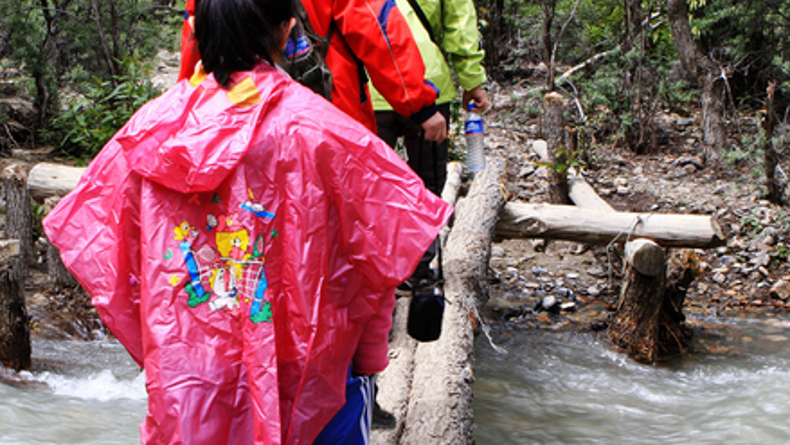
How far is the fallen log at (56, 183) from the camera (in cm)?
636.7
